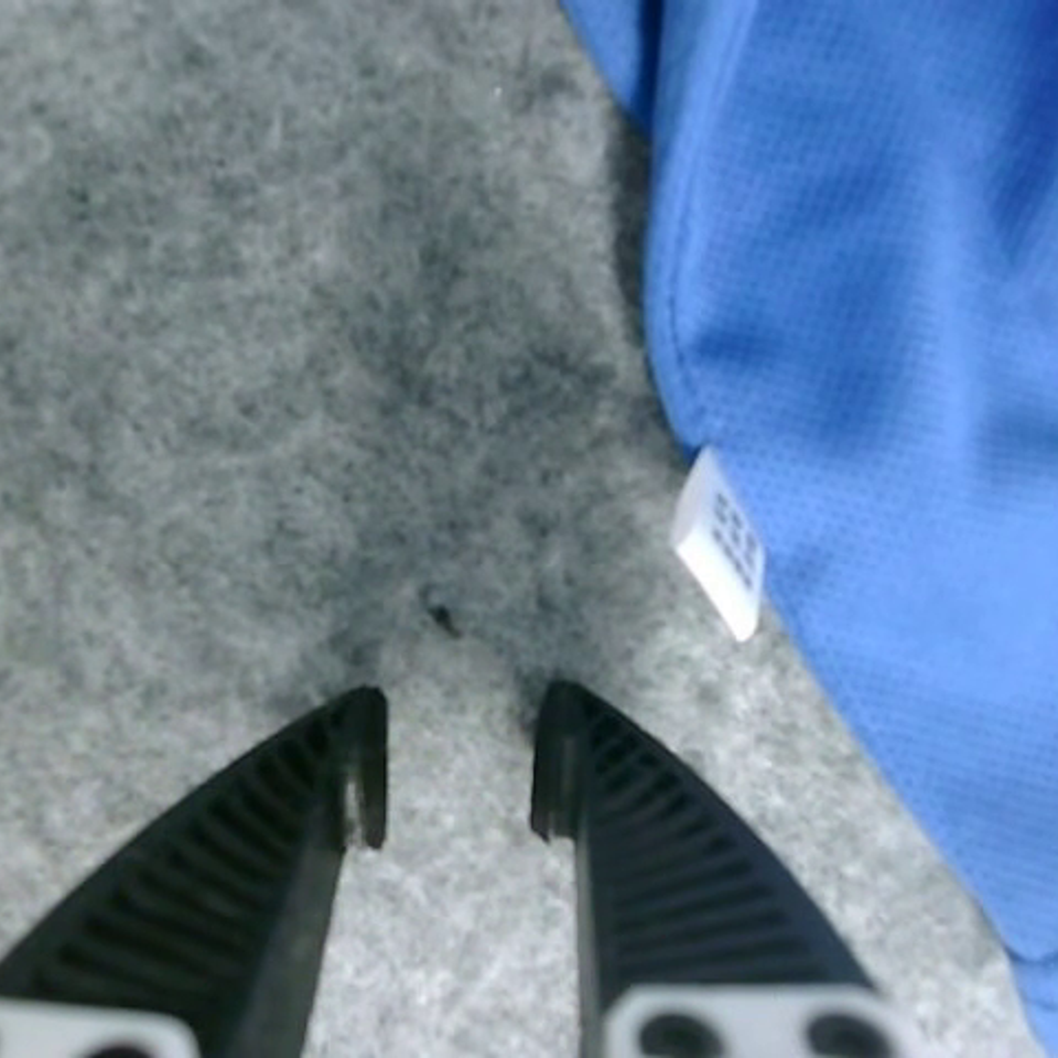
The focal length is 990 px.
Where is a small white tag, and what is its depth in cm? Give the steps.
Position in the image: (724, 543)
Edges: (684, 483), (757, 621)
Size in pixels = sqrt((757 - 684)^2 + (621 - 483)^2) = 156 px
Actual size: about 1.8 cm
Depth = focal length * actual size / size in pixels = 990 * 1.8 / 156 = 11.4 cm
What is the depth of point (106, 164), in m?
0.115
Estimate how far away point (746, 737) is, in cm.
12.4
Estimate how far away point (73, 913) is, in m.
0.084
